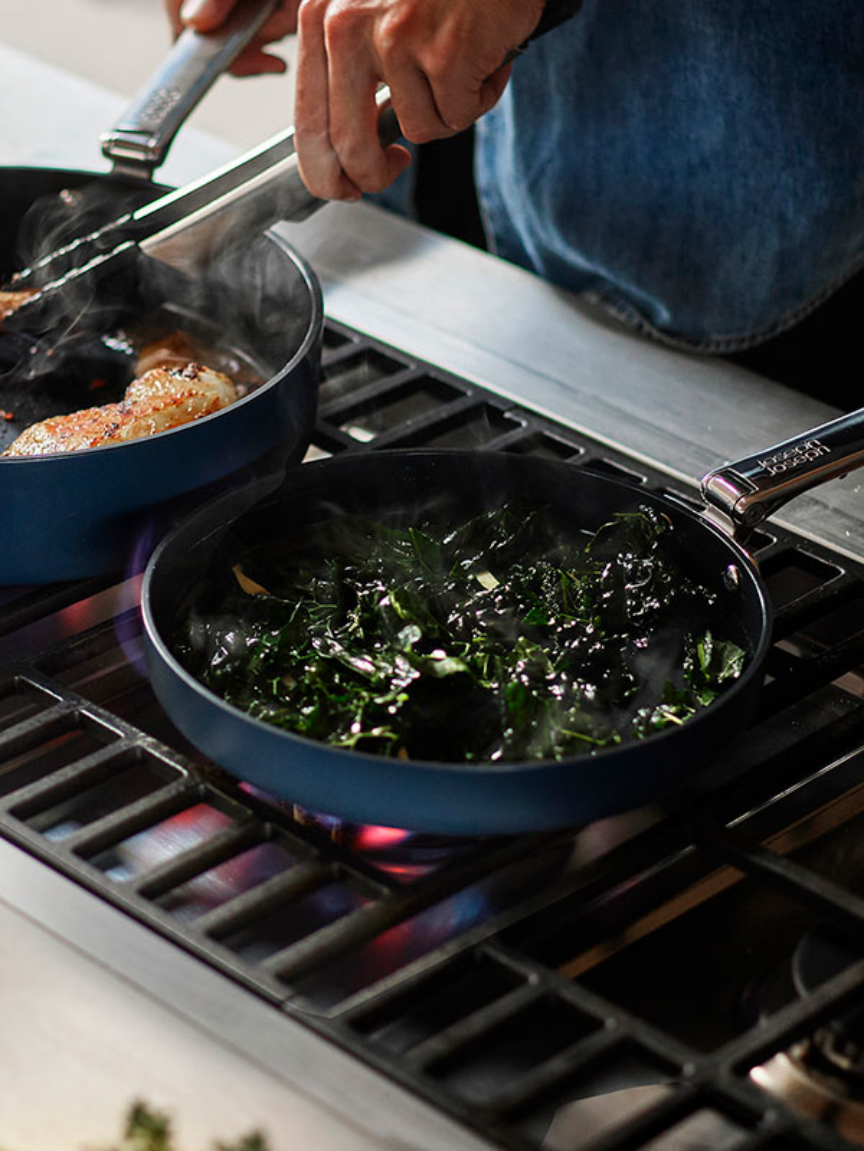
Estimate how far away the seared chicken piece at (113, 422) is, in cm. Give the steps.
Edges: (4, 456), (227, 377)
Real size ≈ 10.8 cm
Size in the image = sqrt((227 - 4)^2 + (456 - 377)^2) = 237 px
Focal length ≈ 4200 px
Distance from the camera = focal length * real size / size in the image = 4200 * 10.8 / 237 = 191.4 cm
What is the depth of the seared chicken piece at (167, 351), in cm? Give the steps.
Edges: (134, 366), (200, 352)
Real size ≈ 3.2 cm
Size in the image = sqrt((200 - 134)^2 + (366 - 352)^2) = 67 px
Distance from the camera = focal length * real size / size in the image = 4200 * 3.2 / 67 = 200.6 cm
